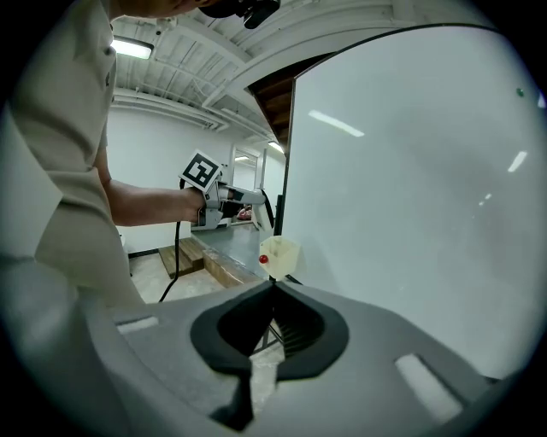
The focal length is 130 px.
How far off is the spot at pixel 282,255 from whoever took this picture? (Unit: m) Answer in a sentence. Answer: It's about 0.40 m away.
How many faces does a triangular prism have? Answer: A triangular prism has five faces.
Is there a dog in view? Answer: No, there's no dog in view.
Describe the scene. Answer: A fisheye view from a gripper shows a large glossy white board on the right and a person in light clothing on the left. The person's arm reaches forward with a device bearing a black-and-white square marker. Behind them is a white-walled room with exposed ceiling beams and pipes.
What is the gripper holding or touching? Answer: Seemingly a pale yellowish piece with a red dot
